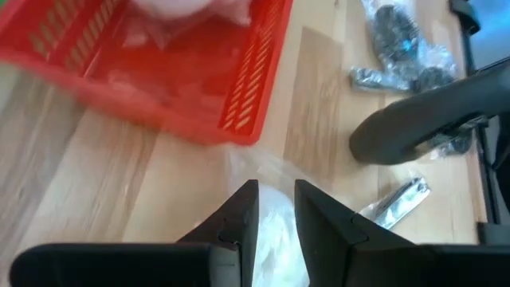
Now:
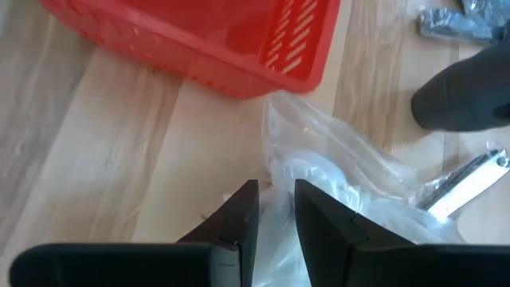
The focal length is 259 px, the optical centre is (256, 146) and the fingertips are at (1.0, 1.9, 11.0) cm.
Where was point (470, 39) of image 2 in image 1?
[392, 90]
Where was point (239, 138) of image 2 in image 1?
[205, 177]
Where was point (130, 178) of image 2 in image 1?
[113, 213]
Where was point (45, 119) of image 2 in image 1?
[41, 167]
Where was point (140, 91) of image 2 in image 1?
[123, 141]
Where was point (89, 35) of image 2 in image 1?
[84, 100]
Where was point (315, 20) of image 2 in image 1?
[259, 89]
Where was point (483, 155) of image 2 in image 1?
[408, 182]
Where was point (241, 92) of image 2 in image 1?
[205, 142]
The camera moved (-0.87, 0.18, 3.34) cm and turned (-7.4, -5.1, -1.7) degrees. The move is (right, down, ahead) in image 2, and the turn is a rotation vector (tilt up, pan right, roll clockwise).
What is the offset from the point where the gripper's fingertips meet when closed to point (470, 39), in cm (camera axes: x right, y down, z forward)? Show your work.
Match in image 1: (392, 90)
Lens distortion: small
Corrected for the turn = (392, 90) rotated by (7.4, 5.1, 1.7) degrees = (431, 54)
Shift in x = 431 - 470 = -39 px
Pixels from centre = 431 - 256 = 175 px
Depth = (focal length * move right - pixels from centre * move ahead) / shift = (259 * (-0.87) - 175 * 3.34) / (-39) = (-225.33 - 584.5) / (-39) = -809.83 / (-39) = 20.8 cm
Right of the camera ~ 17.5 cm
Down from the camera ~ -8.7 cm
Offset = (right, down, depth) - fingertips = (17.5, -8.7, 20.8) - (1.0, 1.9, 11.0) = (16.5, -10.6, 9.8) cm
Would closing now pinch that exact spot? no
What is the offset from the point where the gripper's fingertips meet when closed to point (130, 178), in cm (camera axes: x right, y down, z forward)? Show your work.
Match in image 1: (113, 213)
Lens distortion: small
Corrected for the turn = (113, 213) rotated by (7.4, 5.1, 1.7) degrees = (143, 173)
Shift in x = 143 - 130 = 13 px
Pixels from centre = 143 - 256 = -113 px
Depth = (focal length * move right - pixels from centre * move ahead) / shift = (259 * (-0.87) - (-113) * 3.34) / 13 = (-225.33 - (-377.42)) / 13 = 152.09 / 13 = 11.7 cm
Right of the camera = (x - centre x) * depth / focal length = (130 - 256) * 11.7 / 259 = -5.7 cm
Down from the camera = (y - centre y) * depth / focal length = (178 - 146) * 11.7 / 259 = 1.4 cm
Offset = (right, down, depth) - fingertips = (-5.7, 1.4, 11.7) - (1.0, 1.9, 11.0) = (-6.7, -0.5, 0.7) cm
Would closing now pinch that exact spot? no
